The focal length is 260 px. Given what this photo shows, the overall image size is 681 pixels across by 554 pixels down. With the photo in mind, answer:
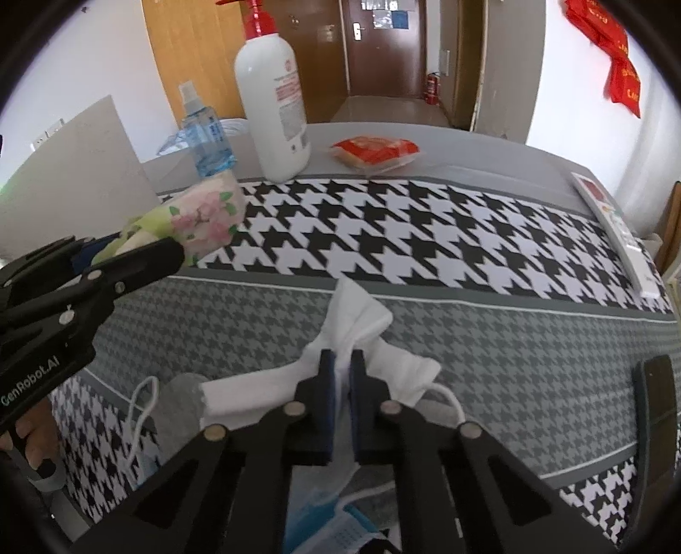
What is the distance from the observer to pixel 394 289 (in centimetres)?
15.2

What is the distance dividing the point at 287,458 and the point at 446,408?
0.282ft

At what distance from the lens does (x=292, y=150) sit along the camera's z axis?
0.213m

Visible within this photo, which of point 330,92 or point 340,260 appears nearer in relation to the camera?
point 340,260

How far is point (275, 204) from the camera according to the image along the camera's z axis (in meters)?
0.211

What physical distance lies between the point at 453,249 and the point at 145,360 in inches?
8.85

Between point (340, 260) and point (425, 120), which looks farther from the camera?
point (425, 120)

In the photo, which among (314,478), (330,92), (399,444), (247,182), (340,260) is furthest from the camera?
(330,92)

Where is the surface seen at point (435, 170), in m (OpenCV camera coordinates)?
(0.093, -0.116, 0.224)

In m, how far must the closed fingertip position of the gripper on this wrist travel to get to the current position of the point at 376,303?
0.035

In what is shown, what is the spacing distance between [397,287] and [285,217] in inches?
4.20

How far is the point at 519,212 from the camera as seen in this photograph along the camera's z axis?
185 millimetres

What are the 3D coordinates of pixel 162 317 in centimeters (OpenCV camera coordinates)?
(-12.8, 2.0, 15.6)

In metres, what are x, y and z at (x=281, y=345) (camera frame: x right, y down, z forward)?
(-0.032, 0.030, 0.138)

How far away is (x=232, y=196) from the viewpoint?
0.111 m

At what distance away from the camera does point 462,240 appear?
0.169 metres

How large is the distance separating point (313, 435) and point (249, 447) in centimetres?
2.0

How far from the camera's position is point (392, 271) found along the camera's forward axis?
159mm

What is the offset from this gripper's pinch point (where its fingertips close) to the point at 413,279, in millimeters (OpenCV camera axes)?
(43, -43, 25)

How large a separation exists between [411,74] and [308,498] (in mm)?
3743

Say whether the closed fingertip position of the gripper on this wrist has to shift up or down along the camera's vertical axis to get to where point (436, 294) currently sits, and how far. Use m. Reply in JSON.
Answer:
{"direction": "up", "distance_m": 0.034}

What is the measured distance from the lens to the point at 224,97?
0.952m

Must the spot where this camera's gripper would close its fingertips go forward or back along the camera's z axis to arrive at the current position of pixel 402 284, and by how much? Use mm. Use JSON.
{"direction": "forward", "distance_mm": 24}

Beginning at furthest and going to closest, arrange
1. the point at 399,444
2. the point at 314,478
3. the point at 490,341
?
the point at 490,341
the point at 314,478
the point at 399,444

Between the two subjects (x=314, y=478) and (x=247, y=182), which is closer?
(x=314, y=478)

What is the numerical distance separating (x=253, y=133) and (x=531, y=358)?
0.271 metres

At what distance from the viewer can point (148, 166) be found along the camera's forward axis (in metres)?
0.353
